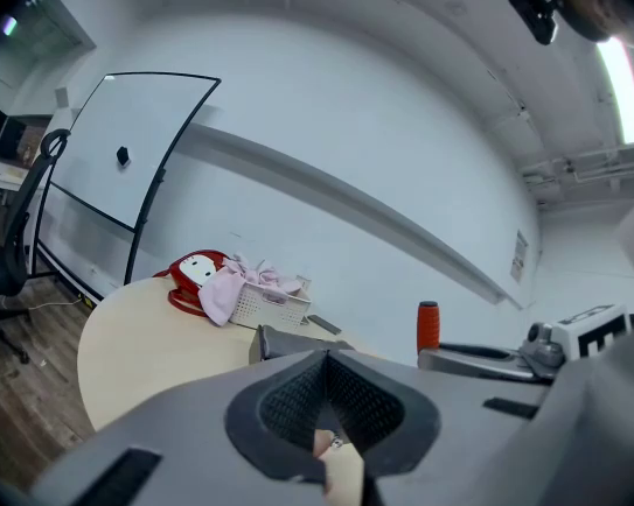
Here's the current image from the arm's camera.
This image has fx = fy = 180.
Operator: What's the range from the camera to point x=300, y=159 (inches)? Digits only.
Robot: 34.8
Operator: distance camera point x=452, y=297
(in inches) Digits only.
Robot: 50.4
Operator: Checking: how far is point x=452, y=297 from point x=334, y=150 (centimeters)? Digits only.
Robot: 150.1
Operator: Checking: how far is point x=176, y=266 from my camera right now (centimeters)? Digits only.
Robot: 47.3
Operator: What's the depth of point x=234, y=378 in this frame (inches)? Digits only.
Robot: 2.6
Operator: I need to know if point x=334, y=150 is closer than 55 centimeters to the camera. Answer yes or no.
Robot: no
